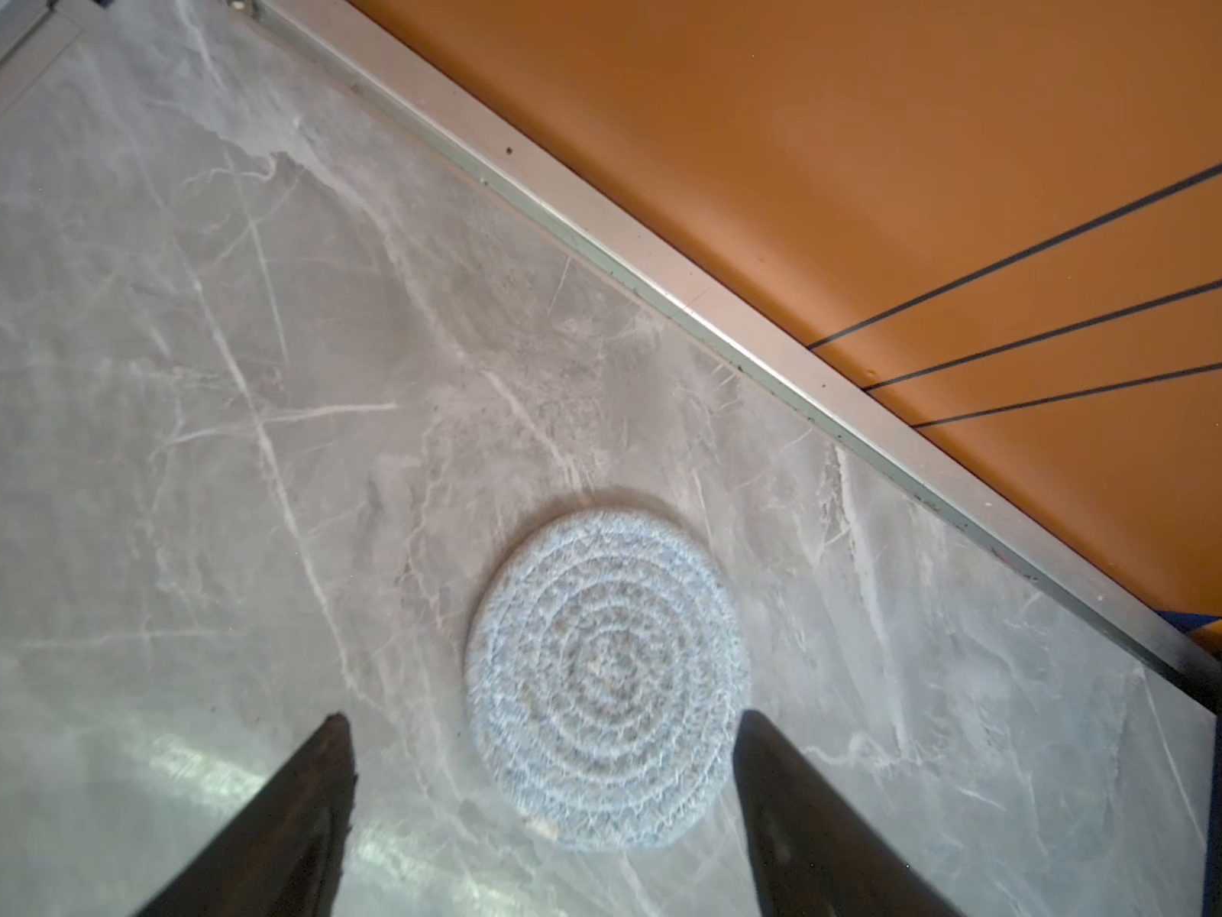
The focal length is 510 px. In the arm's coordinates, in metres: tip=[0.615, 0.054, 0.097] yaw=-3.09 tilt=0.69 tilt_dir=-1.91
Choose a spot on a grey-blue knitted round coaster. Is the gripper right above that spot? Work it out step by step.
Grey-blue knitted round coaster: pixel (607, 660)
Spot straight below the gripper: (469, 658)
Offset right in the picture ~ 0.050 m
Offset up in the picture ~ -0.005 m
Picture right, in the arm's axes = (cos(yaw), sin(yaw)) = (cos(-3.09), sin(-3.09)) = (-0.999, -0.052)
Picture up, in the arm's axes = (-sin(yaw), cos(yaw)) = (0.052, -0.999)
Move = offset right * picture right + offset up * picture up = 0.050 * (-0.999, -0.052) + (-0.005) * (0.052, -0.999) = (-0.050, 0.002) m
Target = tip + move = (0.615, 0.054) + (-0.050, 0.002) = (0.565, 0.056) m
Distance to move = sqrt((-0.050)**2 + 0.002**2) = 0.050 m
Lined up (within 0.02 m)? 0.050 >= 0.02, so no
